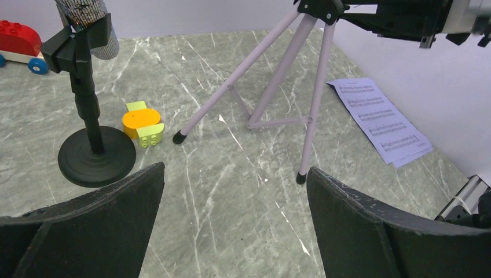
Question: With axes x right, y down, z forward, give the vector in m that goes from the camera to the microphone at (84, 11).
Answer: (-0.150, -0.120, 0.230)

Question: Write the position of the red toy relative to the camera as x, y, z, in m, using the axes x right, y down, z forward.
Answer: (-0.383, -0.167, 0.424)

